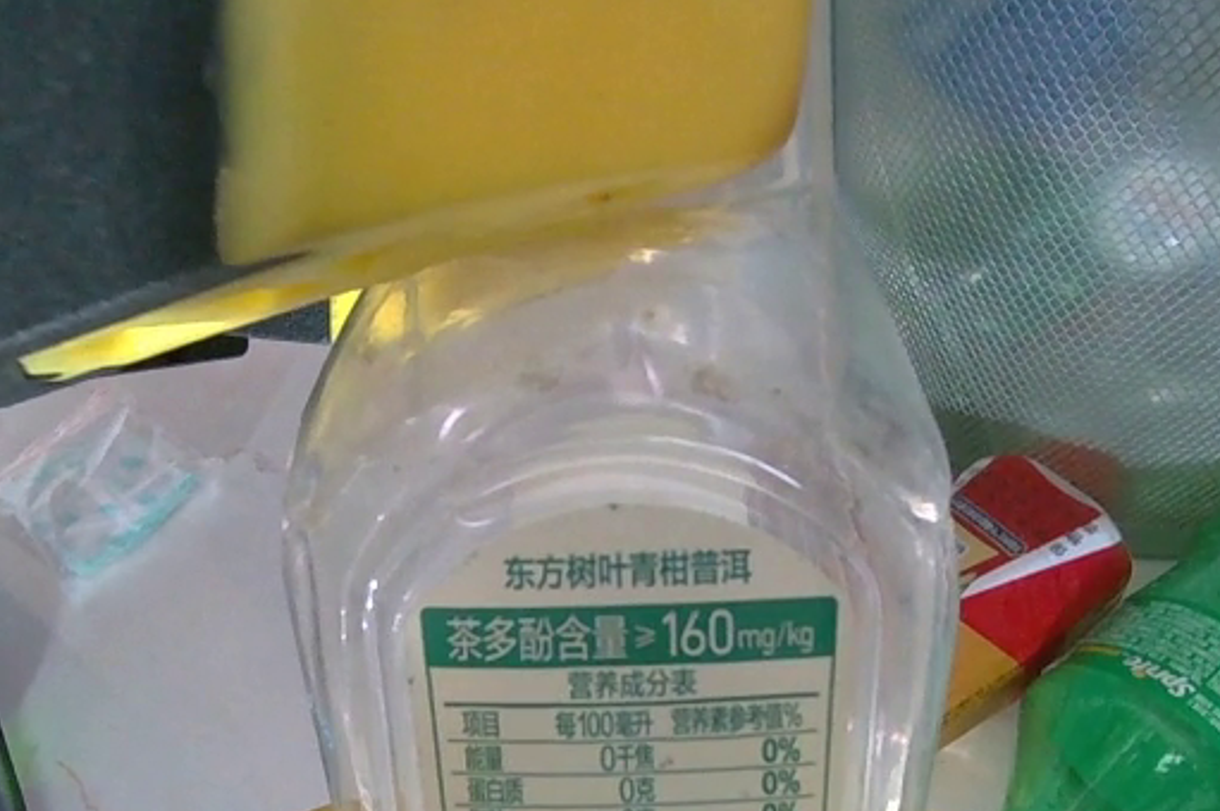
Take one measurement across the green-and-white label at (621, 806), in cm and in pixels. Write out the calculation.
True span ~ 2.9 cm
Opposite edges: (430, 806), (827, 806)
Span in the image = 827 - 430 = 397 px
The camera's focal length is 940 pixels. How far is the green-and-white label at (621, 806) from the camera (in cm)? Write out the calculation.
Depth = focal length * true span / span in the image = 940 * 2.9 / 397 = 6.9 cm
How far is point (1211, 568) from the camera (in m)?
0.25
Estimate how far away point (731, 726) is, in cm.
6.9
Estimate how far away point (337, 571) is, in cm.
6.8
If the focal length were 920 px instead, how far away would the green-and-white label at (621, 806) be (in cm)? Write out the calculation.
Depth = focal length * true span / span in the image = 920 * 2.9 / 397 = 6.7 cm
